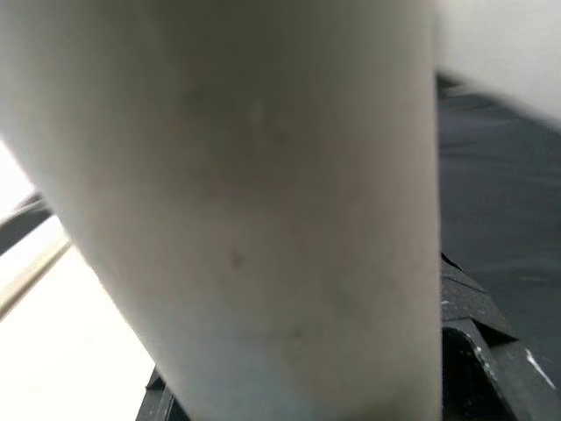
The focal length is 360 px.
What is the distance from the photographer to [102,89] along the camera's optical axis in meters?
0.042

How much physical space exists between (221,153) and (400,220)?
0.028m

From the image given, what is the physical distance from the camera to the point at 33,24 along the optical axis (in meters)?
0.041

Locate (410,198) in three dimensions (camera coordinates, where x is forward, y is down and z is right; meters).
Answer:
(0.053, -0.001, 0.019)

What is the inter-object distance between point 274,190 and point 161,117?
16 millimetres

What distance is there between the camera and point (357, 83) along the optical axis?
45 mm

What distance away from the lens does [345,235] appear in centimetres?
5.0

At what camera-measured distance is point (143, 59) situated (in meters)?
0.041

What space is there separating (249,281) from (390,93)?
32mm

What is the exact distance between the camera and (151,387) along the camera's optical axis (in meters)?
0.067

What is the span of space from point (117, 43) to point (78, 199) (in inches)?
0.89

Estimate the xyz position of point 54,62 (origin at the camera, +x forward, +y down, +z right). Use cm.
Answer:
(4.2, -1.7, -2.7)

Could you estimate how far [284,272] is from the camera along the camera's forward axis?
0.050 meters

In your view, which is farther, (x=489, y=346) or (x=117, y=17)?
(x=489, y=346)

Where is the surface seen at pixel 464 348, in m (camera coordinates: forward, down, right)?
(0.061, 0.025, 0.032)

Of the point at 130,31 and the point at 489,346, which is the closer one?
the point at 130,31

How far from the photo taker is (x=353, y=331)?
5.7 centimetres

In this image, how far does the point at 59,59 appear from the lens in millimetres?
42
